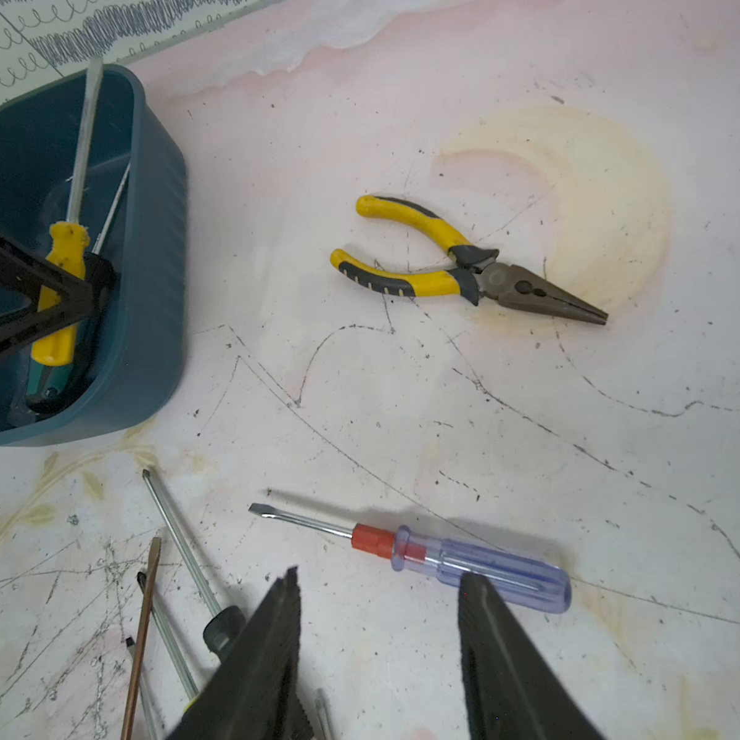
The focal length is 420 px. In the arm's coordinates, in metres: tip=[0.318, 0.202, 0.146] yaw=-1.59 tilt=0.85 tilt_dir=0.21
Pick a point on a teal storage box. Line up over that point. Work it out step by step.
Teal storage box: at (12, 165)
Going straight down, the gripper lands at: (436, 563)
Error right in the image ≈ -0.321 m
Error up in the image ≈ 0.263 m
Image right, in the arm's axes = (cos(yaw), sin(yaw)) = (cos(-1.59), sin(-1.59)) = (-0.019, -1.000)
Image up, in the arm's axes = (-sin(yaw), cos(yaw)) = (1.000, -0.019)
Move = error right × image right + error up × image up = -0.321 × (-0.019, -1.000) + 0.263 × (1.000, -0.019) = (0.269, 0.316) m
Target = tip + move = (0.318, 0.202) + (0.269, 0.316) = (0.587, 0.518) m
Length of the move = √(0.269² + 0.316²) = 0.415 m
Lined up before the move (within 0.02 m)? 0.415 ≥ 0.02, so no
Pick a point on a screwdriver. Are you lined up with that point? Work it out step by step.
Screwdriver: at (530, 581)
Going straight down, the gripper lands at: (436, 563)
Error right in the image ≈ 0.041 m
Error up in the image ≈ -0.006 m
Image right, in the arm's axes = (cos(yaw), sin(yaw)) = (cos(-1.59), sin(-1.59)) = (-0.019, -1.000)
Image up, in the arm's axes = (-sin(yaw), cos(yaw)) = (1.000, -0.019)
Move = error right × image right + error up × image up = 0.041 × (-0.019, -1.000) + (-0.006) × (1.000, -0.019) = (-0.007, -0.041) m
Target = tip + move = (0.318, 0.202) + (-0.007, -0.041) = (0.311, 0.161) m
Length of the move = √((-0.007)² + (-0.041)²) = 0.042 m
Lined up (within 0.02 m)? 0.042 ≥ 0.02, so no
